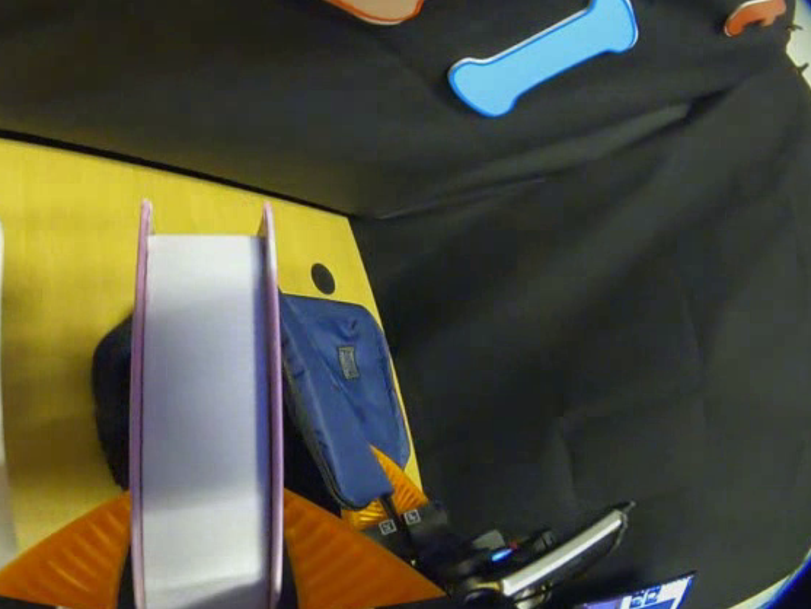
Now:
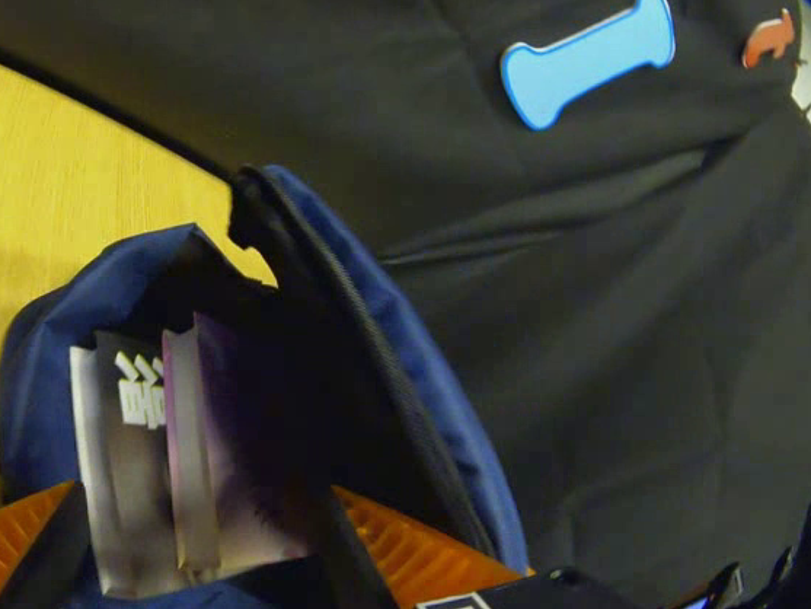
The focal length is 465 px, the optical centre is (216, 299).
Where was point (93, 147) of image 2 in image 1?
[111, 191]
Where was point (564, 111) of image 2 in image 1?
[520, 100]
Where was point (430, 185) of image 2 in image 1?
[403, 165]
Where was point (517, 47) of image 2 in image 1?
[463, 62]
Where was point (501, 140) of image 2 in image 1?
[461, 128]
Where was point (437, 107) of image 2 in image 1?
[395, 114]
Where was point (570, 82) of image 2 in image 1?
[522, 78]
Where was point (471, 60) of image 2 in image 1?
[420, 77]
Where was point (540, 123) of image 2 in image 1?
[497, 112]
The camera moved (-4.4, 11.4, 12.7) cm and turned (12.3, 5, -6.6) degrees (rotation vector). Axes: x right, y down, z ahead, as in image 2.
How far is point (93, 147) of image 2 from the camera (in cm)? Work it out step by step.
Same point in image 1: (111, 191)
Lens distortion: too large to triangulate
Depth by eye: about 40.2 cm
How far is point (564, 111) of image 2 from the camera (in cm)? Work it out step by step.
Same point in image 1: (520, 100)
Lens distortion: too large to triangulate
Depth by eye: about 39.8 cm
